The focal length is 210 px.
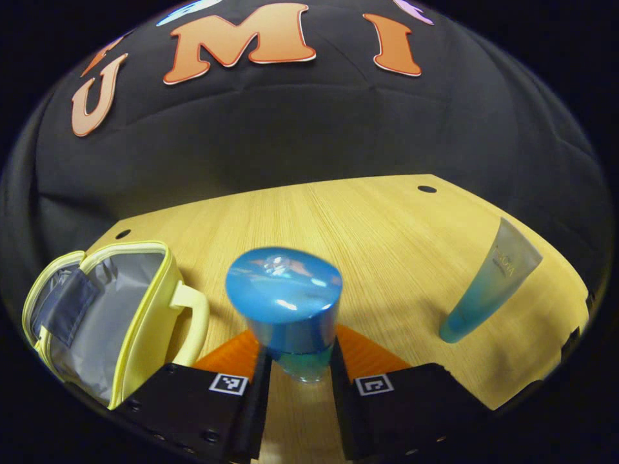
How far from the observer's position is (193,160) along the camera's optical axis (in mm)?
460

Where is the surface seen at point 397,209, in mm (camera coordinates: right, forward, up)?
(180, 394, 52)

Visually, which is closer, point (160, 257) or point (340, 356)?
point (340, 356)

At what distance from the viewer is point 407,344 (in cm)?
15.5

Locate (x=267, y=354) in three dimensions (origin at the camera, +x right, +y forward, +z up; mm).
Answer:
(-23, 95, -78)

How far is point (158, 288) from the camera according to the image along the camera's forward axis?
0.153m

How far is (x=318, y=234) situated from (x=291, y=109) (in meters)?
0.362

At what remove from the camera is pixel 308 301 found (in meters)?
0.069

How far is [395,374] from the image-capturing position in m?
0.063

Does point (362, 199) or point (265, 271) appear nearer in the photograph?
point (265, 271)

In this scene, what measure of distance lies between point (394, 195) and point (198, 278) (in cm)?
44.9

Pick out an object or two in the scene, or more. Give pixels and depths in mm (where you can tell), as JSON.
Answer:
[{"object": "blue-capped bottle", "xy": [287, 309], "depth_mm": 67}, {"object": "open yellow suitcase", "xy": [111, 316]}]

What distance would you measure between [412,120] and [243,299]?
67.0 centimetres

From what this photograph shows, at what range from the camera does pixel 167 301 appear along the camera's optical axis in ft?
0.540

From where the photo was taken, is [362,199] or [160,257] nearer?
[160,257]

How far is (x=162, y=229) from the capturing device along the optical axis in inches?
16.23

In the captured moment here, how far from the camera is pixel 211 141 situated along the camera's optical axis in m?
0.439

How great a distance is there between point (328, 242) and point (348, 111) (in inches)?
15.90
